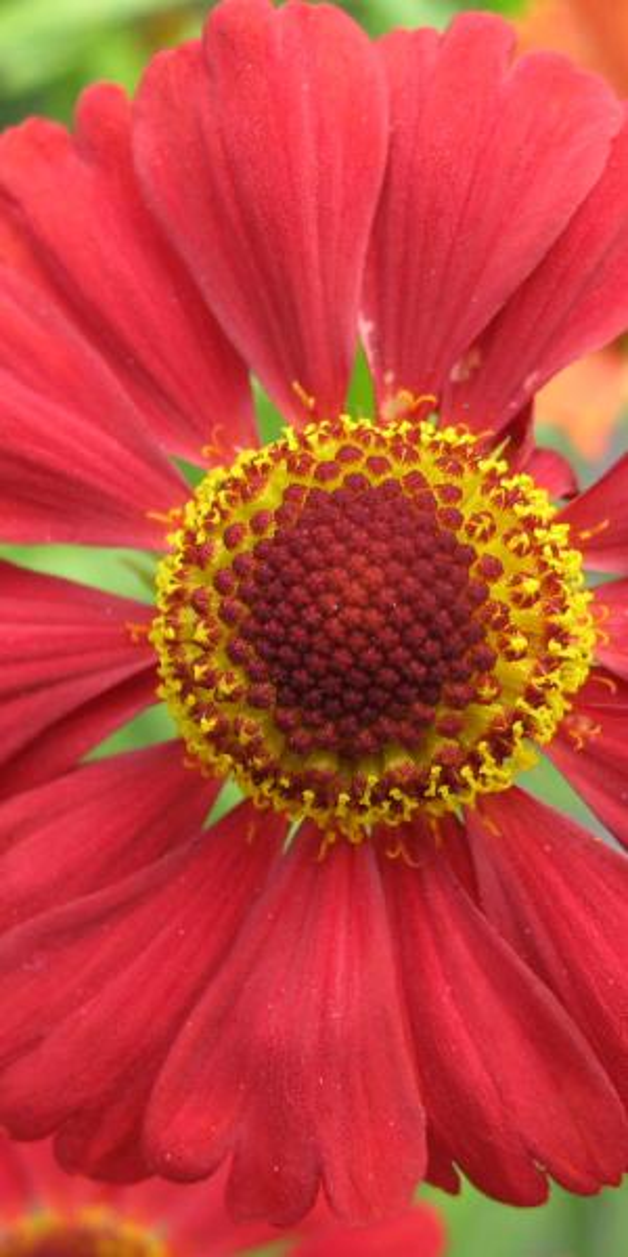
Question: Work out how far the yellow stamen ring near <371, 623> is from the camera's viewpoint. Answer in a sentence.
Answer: Relative to the camera, the yellow stamen ring near <371, 623> sits at a depth of 13.1 cm.

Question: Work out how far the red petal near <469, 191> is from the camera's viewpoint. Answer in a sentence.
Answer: Relative to the camera, the red petal near <469, 191> sits at a depth of 13.7 cm.

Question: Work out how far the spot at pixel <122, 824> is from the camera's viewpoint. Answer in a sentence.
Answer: Relative to the camera, the spot at pixel <122, 824> sits at a depth of 13.8 cm.

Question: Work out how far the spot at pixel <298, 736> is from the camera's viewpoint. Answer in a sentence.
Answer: Relative to the camera, the spot at pixel <298, 736> sits at a depth of 13.3 cm.

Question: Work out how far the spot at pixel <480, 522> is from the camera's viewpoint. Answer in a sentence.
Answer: Relative to the camera, the spot at pixel <480, 522> sits at a depth of 13.6 cm.

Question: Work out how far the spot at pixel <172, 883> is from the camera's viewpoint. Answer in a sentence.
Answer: Relative to the camera, the spot at pixel <172, 883> sits at a depth of 13.7 cm.

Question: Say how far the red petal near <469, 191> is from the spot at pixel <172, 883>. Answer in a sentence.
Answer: The estimated distance from the spot at pixel <172, 883> to the red petal near <469, 191> is 3.5 cm.

